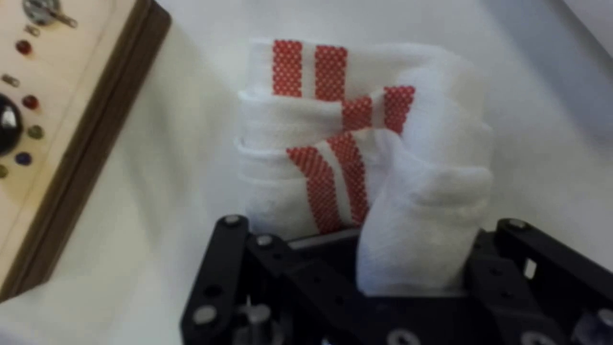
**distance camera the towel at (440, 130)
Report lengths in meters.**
0.109 m.

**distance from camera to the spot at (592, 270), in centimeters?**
10.3 cm.

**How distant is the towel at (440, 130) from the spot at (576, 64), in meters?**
0.092 m.

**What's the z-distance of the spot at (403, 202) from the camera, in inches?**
4.3 in.

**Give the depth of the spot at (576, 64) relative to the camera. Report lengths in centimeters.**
15.2 cm.

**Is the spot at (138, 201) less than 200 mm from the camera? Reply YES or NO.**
YES.

